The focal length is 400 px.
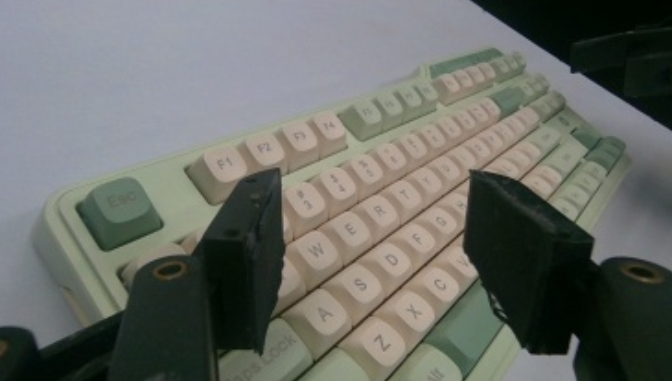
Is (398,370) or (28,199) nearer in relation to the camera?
(398,370)

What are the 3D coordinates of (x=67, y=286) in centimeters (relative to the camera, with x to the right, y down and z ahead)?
(-8.7, 3.1, 12.8)

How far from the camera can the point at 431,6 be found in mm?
477

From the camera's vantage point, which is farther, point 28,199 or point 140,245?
point 28,199

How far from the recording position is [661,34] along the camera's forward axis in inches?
11.47

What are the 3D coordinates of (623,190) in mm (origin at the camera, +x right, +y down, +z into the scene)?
(237, 0, 328)

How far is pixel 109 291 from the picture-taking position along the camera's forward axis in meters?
0.114

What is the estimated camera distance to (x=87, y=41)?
228 mm

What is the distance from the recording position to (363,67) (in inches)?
12.52

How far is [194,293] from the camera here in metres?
0.066

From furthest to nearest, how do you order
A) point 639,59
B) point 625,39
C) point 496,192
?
point 625,39 > point 639,59 > point 496,192

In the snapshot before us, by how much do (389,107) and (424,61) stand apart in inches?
6.88

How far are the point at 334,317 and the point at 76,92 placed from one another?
173 millimetres

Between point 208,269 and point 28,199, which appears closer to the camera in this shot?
point 208,269

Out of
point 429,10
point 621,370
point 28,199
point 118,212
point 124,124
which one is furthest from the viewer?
point 429,10

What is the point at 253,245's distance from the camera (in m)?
0.075

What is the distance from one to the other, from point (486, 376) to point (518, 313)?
77 millimetres

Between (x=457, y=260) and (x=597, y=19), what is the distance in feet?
1.841

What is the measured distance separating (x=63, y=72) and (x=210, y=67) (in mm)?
79

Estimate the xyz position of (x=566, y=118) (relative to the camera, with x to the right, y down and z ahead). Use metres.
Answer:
(0.183, -0.057, 0.318)

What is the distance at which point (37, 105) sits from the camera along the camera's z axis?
185 millimetres

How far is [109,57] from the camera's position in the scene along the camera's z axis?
225 mm

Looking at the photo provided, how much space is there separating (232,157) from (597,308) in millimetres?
122
